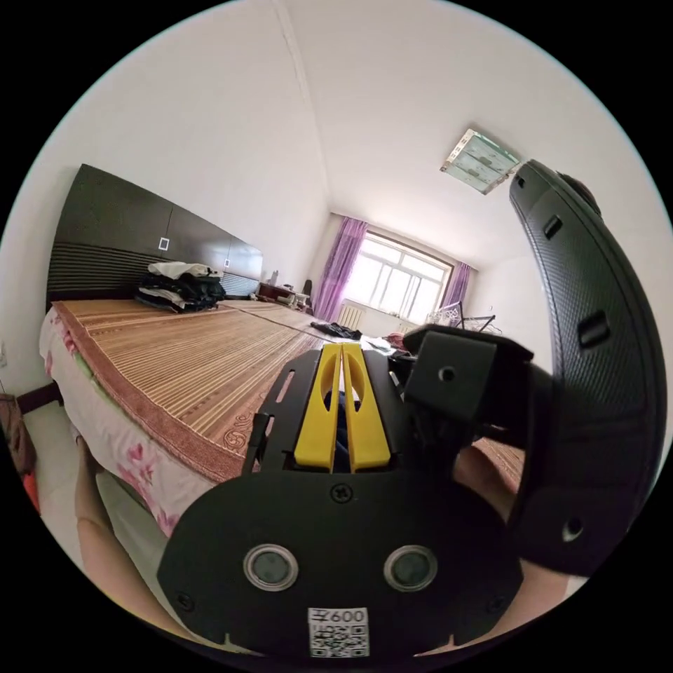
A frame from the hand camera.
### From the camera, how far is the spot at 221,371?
0.639 m

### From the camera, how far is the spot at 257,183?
2.040 m

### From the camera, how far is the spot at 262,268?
3.241 m

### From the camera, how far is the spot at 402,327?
5.806 m

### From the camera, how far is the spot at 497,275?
4.141 m

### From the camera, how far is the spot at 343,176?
3.559 m

